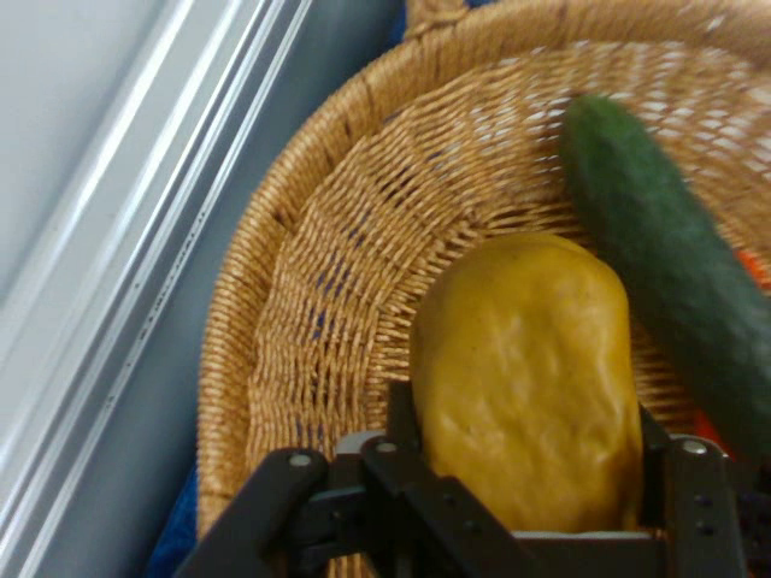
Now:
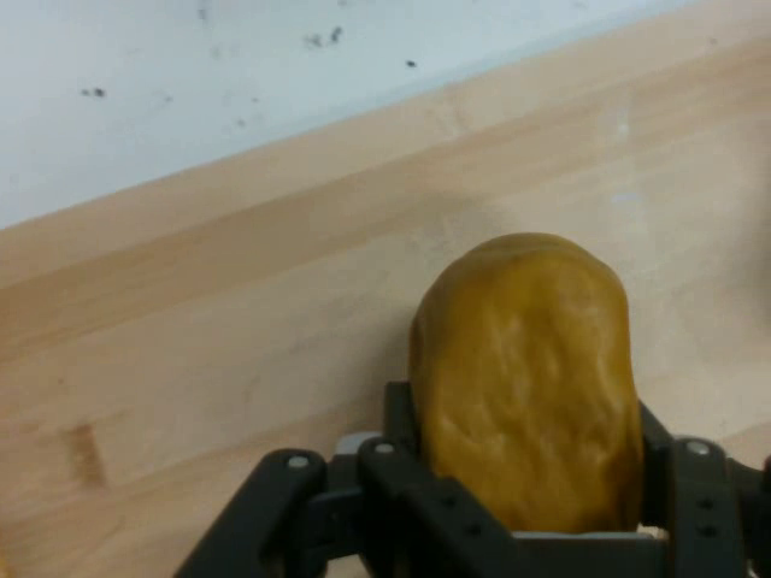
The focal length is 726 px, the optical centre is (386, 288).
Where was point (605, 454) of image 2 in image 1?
moved
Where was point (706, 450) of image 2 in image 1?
on the gripper
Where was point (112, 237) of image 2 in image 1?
out of view
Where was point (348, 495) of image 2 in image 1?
moved
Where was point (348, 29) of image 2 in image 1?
out of view
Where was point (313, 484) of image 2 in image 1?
on the gripper
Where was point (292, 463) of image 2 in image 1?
on the gripper
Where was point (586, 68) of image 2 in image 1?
out of view
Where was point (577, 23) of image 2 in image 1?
out of view
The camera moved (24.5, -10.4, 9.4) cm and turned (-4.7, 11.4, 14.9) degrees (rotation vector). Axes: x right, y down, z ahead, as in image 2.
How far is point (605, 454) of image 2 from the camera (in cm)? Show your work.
Match in image 1: it moved, so can't triangulate
Depth by eye ~ 13.8 cm
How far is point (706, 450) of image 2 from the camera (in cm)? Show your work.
Match in image 1: it moves with the camera, so can't triangulate
Depth by eye ~ 13.2 cm
